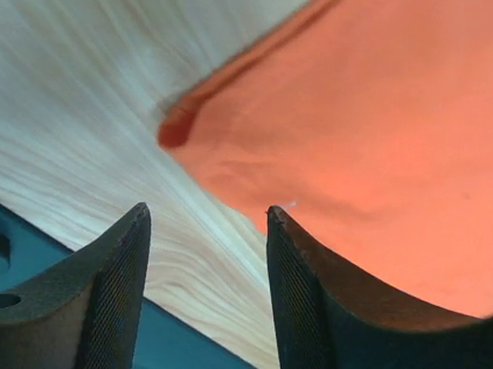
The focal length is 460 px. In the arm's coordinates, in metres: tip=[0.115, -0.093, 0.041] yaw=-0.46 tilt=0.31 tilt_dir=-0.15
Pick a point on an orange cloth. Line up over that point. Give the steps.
Orange cloth: pixel (403, 113)
Where the gripper would land: (178, 143)
Error right in the picture ≈ 0.103 m
Error up in the picture ≈ -0.009 m (measured parallel to the ground, though from here the point appears above the landing spot)
Picture right, in the arm's axes = (cos(yaw), sin(yaw)) = (cos(-0.46), sin(-0.46)) = (0.896, -0.444)
Picture up, in the arm's axes = (-sin(yaw), cos(yaw)) = (0.444, 0.896)
Move = error right × picture right + error up × picture up = 0.103 × (0.896, -0.444) + (-0.009) × (0.444, 0.896) = (0.088, -0.054) m
Goal = tip + move = (0.115, -0.093) + (0.088, -0.054) = (0.203, -0.147) m
Distance to move = √(0.088² + (-0.054)²) = 0.103 m
Already lined up (within 0.02 m)? 0.103 ≥ 0.02, so no
